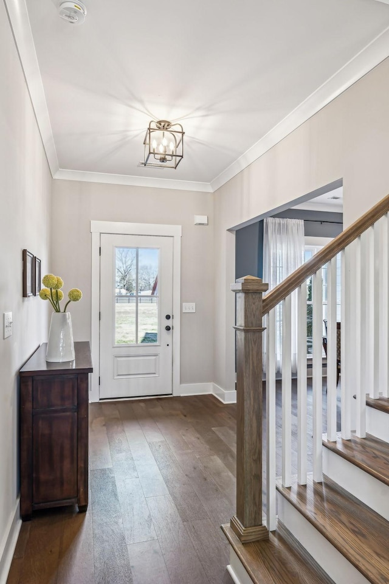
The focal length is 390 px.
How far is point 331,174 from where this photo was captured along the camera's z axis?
2609 millimetres

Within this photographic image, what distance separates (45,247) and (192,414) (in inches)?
90.1

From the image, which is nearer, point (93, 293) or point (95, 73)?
point (95, 73)

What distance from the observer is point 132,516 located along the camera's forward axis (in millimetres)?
2262

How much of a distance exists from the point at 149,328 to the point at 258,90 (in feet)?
9.59

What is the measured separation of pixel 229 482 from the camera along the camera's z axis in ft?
8.75

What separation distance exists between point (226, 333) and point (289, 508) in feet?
9.64

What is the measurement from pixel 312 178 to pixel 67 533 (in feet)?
8.96

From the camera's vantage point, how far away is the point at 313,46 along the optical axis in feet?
7.26

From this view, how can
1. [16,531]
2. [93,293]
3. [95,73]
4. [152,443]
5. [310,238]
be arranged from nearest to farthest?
[16,531], [95,73], [152,443], [93,293], [310,238]

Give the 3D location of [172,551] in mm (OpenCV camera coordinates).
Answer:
(-109, 1308, 1958)

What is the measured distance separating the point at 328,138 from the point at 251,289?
4.98ft

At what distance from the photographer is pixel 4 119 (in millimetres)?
1856

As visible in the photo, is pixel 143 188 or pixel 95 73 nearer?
pixel 95 73

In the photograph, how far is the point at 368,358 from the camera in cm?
203

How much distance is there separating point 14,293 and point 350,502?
1951 mm

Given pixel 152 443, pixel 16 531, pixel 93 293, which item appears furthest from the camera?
pixel 93 293

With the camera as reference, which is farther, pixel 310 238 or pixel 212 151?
pixel 310 238

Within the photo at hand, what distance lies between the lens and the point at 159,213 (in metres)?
4.80

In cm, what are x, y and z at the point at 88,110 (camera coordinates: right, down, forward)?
(-82, -140, 300)

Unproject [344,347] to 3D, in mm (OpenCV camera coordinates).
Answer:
(712, 261, 1843)

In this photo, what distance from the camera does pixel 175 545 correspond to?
2002 mm

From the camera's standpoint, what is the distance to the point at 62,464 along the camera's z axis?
2299 millimetres
